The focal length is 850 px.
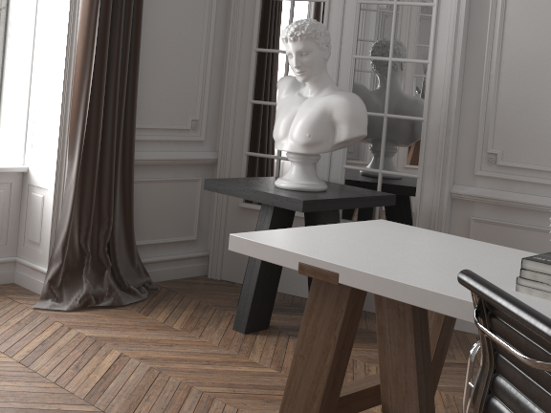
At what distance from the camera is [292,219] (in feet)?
15.1

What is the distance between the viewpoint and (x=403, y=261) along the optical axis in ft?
9.50

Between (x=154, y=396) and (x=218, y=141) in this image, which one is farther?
(x=218, y=141)

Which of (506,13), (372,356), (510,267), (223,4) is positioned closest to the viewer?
(510,267)

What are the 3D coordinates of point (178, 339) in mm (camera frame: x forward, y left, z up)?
(4328, 476, -650)

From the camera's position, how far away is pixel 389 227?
358 cm

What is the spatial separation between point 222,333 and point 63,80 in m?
1.65

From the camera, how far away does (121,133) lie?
16.0 ft

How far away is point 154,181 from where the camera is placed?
530 centimetres

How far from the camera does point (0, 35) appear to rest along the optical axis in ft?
16.8

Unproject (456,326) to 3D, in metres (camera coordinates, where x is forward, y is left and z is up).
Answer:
(4.87, -1.03, -0.68)

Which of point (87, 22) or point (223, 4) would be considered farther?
point (223, 4)

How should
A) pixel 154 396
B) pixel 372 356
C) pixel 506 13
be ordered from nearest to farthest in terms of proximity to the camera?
pixel 154 396
pixel 372 356
pixel 506 13

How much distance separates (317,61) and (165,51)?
3.95ft

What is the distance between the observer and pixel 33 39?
496 centimetres

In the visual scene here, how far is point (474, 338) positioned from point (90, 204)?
226 cm

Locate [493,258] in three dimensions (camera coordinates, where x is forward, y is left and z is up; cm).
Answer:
(307, -79, -19)

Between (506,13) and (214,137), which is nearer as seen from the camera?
(506,13)

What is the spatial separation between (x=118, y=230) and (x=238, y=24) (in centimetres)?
151

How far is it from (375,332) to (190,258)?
1.45 meters

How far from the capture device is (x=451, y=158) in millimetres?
4742

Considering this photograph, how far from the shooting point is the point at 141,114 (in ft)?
16.9

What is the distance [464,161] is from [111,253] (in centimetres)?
208
